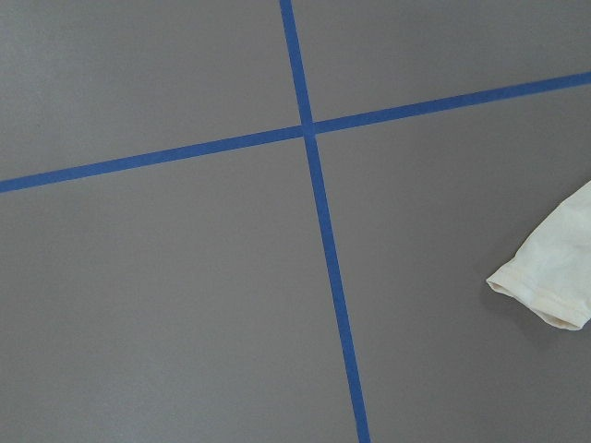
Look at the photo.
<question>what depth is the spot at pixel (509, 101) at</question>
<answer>36.1 centimeters</answer>
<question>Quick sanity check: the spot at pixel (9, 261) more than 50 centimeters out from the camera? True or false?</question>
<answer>false</answer>
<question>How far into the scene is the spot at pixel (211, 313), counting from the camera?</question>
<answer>36.8 centimeters</answer>
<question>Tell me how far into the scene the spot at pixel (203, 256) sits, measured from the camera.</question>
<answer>36.8 centimeters</answer>
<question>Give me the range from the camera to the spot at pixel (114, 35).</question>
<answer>36.6 centimeters</answer>
